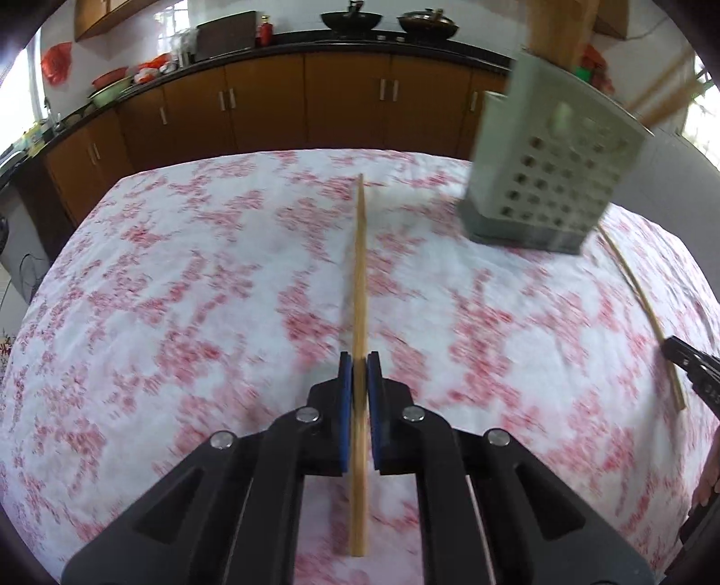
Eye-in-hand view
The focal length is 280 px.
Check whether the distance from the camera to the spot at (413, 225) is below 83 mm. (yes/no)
no
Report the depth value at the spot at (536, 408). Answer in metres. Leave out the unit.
0.113
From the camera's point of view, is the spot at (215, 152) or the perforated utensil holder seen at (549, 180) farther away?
spot at (215, 152)
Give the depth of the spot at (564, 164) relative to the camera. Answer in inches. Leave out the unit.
5.1
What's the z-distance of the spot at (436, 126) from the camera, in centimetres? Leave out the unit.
109.4
